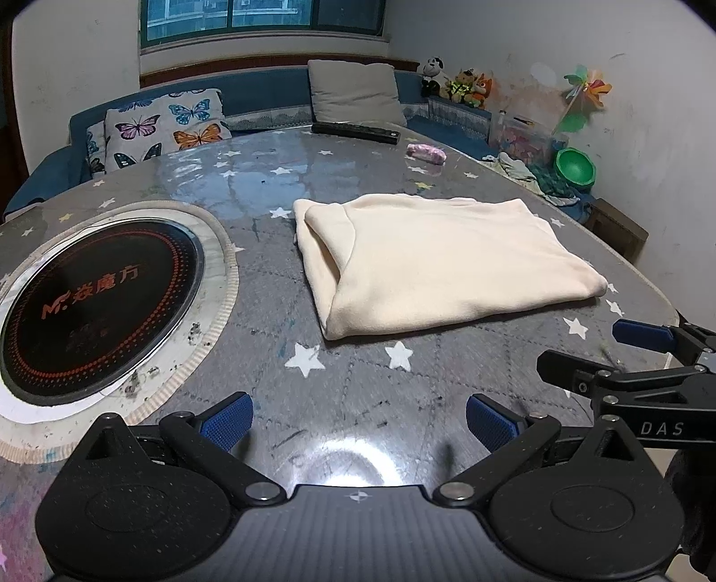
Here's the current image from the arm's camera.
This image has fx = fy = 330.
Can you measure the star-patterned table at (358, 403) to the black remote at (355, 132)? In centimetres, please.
52.1 centimetres

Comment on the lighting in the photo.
Indoor light, with a bright glare on the tabletop

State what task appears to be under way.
Folding a cream cloth, apparently

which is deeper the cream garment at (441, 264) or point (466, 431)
Looks like the cream garment at (441, 264).

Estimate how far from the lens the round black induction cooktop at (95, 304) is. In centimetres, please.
Around 21.6 centimetres.

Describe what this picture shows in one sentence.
A black gripper with blue pads faces a folded cream cloth on a grey star-patterned table with a round black cooktop set into it, while another gripper shows at the right and a blue sofa with cushions and toys sits behind.

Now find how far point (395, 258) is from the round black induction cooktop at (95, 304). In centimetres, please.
Looks like 25.2 centimetres.

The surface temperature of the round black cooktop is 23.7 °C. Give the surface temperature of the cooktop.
23.7 °C

